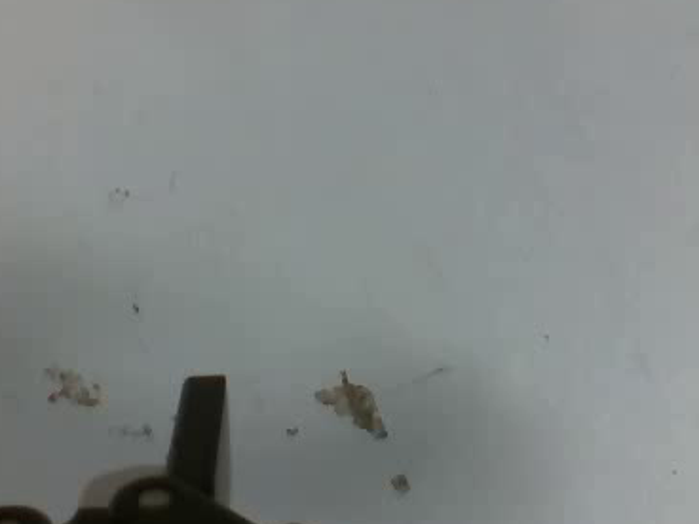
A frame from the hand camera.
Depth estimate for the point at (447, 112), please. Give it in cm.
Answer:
29.3 cm
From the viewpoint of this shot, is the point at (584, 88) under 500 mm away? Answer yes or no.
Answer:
Yes
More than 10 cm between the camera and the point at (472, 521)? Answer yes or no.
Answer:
Yes
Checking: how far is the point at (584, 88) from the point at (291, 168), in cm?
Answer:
7.6 cm
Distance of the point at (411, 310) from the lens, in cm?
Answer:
28.7 cm
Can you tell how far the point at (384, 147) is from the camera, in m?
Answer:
0.292 m
